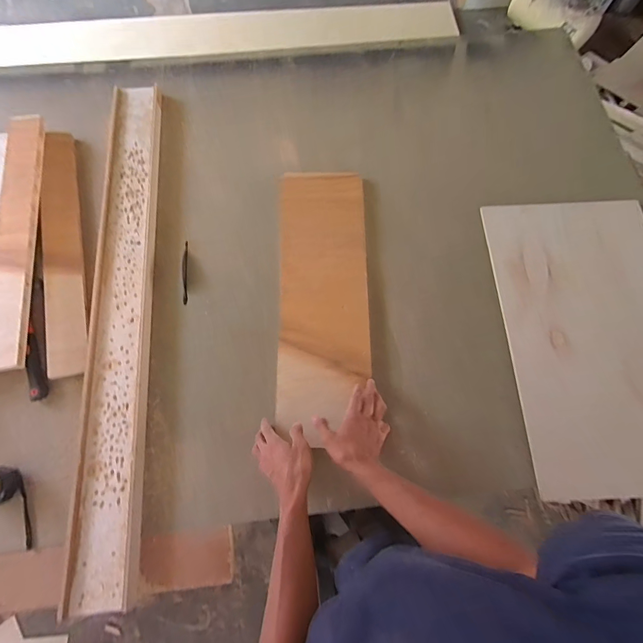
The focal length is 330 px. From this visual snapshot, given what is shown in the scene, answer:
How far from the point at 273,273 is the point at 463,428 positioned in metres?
0.526

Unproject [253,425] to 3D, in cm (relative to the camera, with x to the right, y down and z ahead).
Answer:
(-13.5, 20.7, 64.7)

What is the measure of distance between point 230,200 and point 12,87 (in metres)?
0.721

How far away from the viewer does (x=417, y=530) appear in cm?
45.2

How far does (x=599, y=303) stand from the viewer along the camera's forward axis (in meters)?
0.702

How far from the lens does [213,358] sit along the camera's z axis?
68.4cm

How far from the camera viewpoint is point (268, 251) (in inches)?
30.28

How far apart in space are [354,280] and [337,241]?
0.336ft

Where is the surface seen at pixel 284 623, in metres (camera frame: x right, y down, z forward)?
(-0.044, 0.360, 0.388)

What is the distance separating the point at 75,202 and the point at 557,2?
2.425 metres

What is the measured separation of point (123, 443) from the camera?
621mm

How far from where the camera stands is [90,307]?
0.689 meters

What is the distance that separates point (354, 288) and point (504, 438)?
42.6 centimetres

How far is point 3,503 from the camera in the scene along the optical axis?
587 mm

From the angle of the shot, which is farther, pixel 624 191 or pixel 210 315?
pixel 624 191

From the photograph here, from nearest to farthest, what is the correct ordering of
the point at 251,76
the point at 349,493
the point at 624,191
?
the point at 349,493 < the point at 624,191 < the point at 251,76

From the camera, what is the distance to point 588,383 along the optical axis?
0.670 metres

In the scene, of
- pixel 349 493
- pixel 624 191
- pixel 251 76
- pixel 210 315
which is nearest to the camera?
pixel 349 493

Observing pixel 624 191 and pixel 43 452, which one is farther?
pixel 624 191

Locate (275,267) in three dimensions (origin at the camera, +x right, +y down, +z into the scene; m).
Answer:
(-0.108, -0.126, 0.760)

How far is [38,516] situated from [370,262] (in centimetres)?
81.4

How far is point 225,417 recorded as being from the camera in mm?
654

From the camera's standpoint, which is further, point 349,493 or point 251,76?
point 251,76
